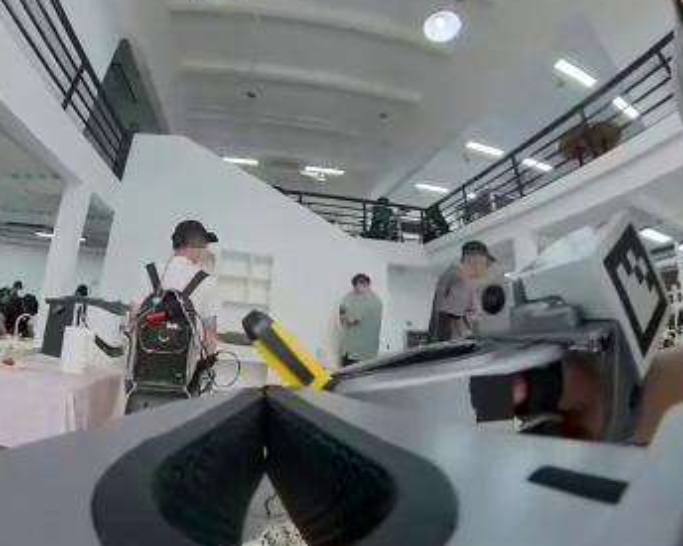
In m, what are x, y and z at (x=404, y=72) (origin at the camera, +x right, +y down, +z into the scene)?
(1.411, -3.902, 5.330)

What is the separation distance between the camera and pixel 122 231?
3113mm

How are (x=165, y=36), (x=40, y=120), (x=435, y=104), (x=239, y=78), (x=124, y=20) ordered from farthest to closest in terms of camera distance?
(x=435, y=104)
(x=239, y=78)
(x=165, y=36)
(x=124, y=20)
(x=40, y=120)

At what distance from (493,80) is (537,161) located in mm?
1743

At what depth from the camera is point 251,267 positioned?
143.19 inches

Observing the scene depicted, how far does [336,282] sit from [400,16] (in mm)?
4533

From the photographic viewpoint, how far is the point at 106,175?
2.852 m

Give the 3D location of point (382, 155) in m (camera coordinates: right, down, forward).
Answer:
(1.174, -3.107, 7.831)

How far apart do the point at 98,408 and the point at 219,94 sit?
633.4 cm

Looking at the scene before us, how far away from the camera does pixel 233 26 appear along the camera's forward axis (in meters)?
3.943

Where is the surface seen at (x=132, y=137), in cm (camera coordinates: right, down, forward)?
(-310.5, -207.9, 353.5)

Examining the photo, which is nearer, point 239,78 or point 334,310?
point 334,310

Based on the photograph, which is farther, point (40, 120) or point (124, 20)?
point (124, 20)

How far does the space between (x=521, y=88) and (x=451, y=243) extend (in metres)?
3.351

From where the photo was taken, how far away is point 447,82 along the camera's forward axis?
5.422m

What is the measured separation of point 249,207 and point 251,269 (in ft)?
2.816

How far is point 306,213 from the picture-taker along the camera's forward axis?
4087 mm

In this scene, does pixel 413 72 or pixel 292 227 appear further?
pixel 413 72

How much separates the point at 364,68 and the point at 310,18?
1.472 m

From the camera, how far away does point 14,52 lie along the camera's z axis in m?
0.988

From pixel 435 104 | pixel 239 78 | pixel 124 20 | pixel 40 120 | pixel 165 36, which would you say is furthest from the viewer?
pixel 435 104

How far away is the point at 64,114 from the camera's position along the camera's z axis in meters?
1.795

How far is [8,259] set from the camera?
351.8cm
